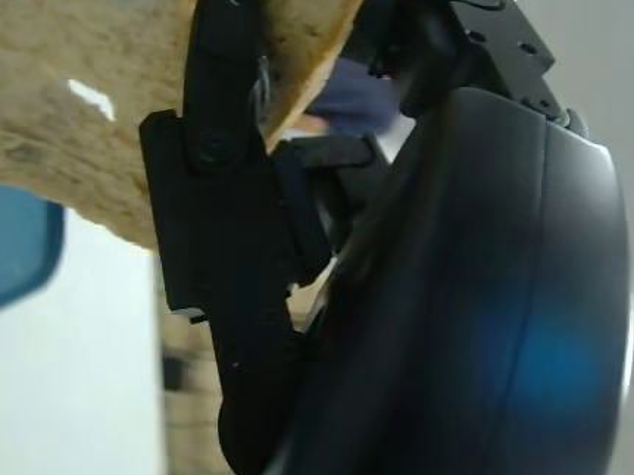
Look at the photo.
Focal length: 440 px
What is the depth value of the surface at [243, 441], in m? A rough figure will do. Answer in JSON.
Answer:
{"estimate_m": 0.07}
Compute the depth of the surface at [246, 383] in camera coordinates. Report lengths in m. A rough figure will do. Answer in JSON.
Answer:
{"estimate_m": 0.07}
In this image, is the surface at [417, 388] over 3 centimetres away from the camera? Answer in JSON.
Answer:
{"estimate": true}
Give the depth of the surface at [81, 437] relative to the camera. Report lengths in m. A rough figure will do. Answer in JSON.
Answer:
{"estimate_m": 0.42}
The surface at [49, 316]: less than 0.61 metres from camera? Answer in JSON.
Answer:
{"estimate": true}
